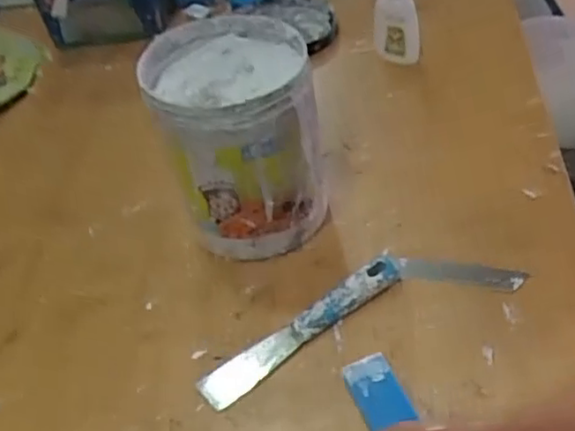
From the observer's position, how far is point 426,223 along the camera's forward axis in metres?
0.450

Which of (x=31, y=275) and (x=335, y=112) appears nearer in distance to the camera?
(x=31, y=275)

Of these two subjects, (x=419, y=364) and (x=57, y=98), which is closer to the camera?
(x=419, y=364)

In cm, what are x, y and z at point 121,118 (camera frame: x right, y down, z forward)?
(-13.1, -7.6, 56.5)

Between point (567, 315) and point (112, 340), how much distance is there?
274 millimetres

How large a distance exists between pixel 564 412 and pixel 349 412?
0.130m

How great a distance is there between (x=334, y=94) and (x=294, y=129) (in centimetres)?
16.9

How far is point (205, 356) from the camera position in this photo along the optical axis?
0.396 metres

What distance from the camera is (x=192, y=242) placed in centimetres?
46.2

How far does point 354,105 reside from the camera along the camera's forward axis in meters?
0.548

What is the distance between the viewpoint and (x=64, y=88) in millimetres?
614

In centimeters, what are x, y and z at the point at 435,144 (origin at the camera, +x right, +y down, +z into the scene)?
(11.6, -5.6, 51.8)

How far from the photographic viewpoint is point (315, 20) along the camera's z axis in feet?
2.147

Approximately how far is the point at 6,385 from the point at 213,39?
24.3 centimetres

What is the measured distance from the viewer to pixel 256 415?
35.8 cm

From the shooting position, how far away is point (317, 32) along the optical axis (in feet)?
2.112

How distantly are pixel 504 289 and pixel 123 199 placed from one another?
27.7cm

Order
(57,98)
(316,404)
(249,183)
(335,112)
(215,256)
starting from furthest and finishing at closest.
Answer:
(57,98) → (335,112) → (215,256) → (249,183) → (316,404)

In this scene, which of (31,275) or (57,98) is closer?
(31,275)

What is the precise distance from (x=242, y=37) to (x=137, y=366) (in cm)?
21.2

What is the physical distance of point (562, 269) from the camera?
1.295ft

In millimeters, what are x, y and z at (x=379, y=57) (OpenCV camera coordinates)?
(82, -137, 594)

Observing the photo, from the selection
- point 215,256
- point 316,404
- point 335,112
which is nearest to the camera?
point 316,404
